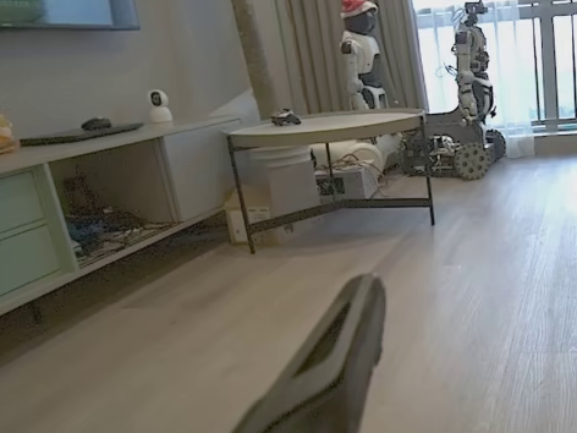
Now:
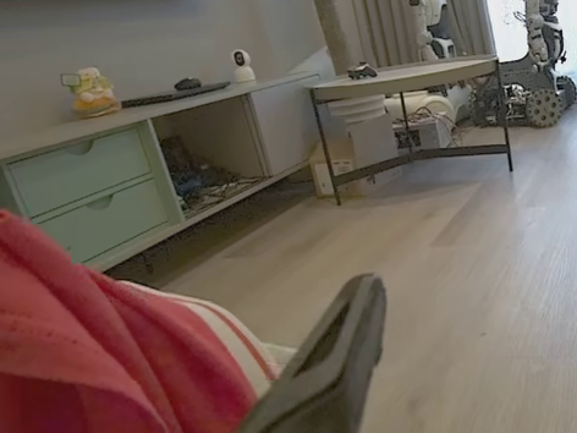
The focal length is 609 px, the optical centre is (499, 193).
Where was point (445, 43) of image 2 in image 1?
[376, 91]
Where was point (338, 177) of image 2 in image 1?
[253, 225]
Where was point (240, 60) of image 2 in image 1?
[157, 100]
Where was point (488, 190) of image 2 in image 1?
[408, 243]
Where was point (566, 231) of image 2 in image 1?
[479, 294]
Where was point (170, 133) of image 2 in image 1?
[73, 174]
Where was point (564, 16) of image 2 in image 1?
[494, 73]
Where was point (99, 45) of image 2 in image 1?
[0, 82]
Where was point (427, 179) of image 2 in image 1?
[347, 229]
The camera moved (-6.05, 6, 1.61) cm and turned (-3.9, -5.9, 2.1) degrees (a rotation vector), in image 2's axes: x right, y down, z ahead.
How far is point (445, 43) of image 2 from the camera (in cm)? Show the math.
Match in image 1: (376, 91)
Lens distortion: small
Without the rotation = (376, 91) rotated by (3.9, 5.9, -2.1) degrees = (435, 53)
Parallax in x = 435 - 445 = -10 px
Pixels from centre = 435 - 499 = -64 px
Depth = (focal length * move right - pixels from centre * move ahead) / parallax = (609 * (-6.05) - (-64) * 1.61) / (-10) = (-3684.45 - (-103.04)) / (-10) = -3581.41 / (-10) = 358.1 cm
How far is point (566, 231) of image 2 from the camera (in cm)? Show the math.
Match in image 1: (479, 294)
Lens distortion: small
Without the rotation = (479, 294) rotated by (3.9, 5.9, -2.1) degrees = (545, 251)
Parallax in x = 545 - 566 = -21 px
Pixels from centre = 545 - 499 = 46 px
Depth = (focal length * move right - pixels from centre * move ahead) / parallax = (609 * (-6.05) - 46 * 1.61) / (-21) = (-3684.45 - 74.06) / (-21) = -3758.51 / (-21) = 179.0 cm
